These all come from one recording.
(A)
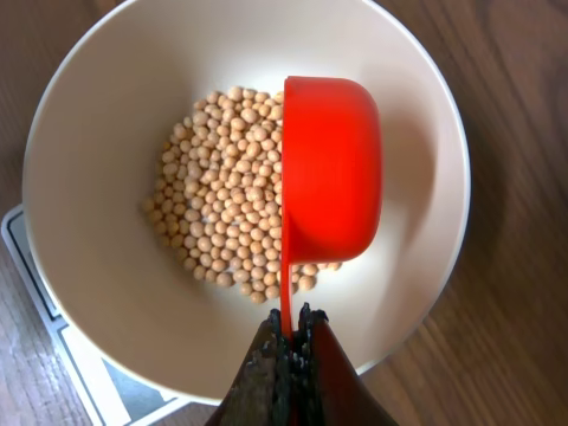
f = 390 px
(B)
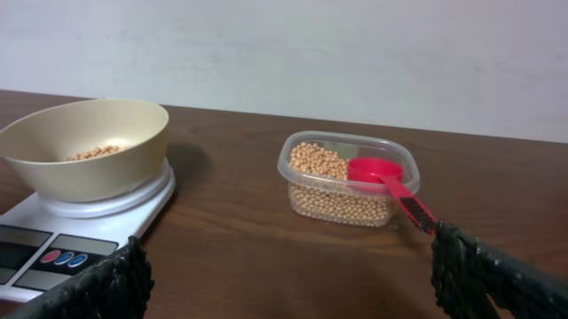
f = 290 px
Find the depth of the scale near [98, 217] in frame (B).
The depth is 0.305 metres.
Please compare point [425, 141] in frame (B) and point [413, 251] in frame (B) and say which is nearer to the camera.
Point [413, 251] in frame (B) is closest.
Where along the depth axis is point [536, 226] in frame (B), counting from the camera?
Roughly 0.356 metres.
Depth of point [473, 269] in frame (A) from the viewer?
Approximately 0.238 metres.
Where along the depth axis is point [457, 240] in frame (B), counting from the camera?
Around 0.080 metres.
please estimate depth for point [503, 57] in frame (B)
0.505 metres, roughly.
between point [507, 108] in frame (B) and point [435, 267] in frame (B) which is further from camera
Looks like point [507, 108] in frame (B).
